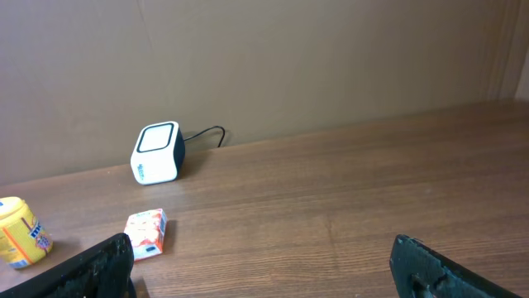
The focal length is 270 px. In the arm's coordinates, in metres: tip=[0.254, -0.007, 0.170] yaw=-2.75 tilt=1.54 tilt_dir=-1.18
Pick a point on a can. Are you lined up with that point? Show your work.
Can: pixel (26, 243)
Where the gripper would land if lowered straight down: below the picture
Gap right in the picture ≈ -0.367 m
Gap up in the picture ≈ 0.208 m
Picture right, in the arm's axes = (cos(yaw), sin(yaw)) = (cos(-2.75), sin(-2.75)) = (-0.924, -0.382)
Picture up, in the arm's axes = (-sin(yaw), cos(yaw)) = (0.382, -0.924)
Move = gap right × picture right + gap up × picture up = -0.367 × (-0.924, -0.382) + 0.208 × (0.382, -0.924) = (0.419, -0.052) m
New position = tip + move = (0.254, -0.007) + (0.419, -0.052) = (0.673, -0.059) m
Distance to move = √(0.419² + (-0.052)²) = 0.422 m
Lined up (within 0.02 m)? 0.422 ≥ 0.02, so no
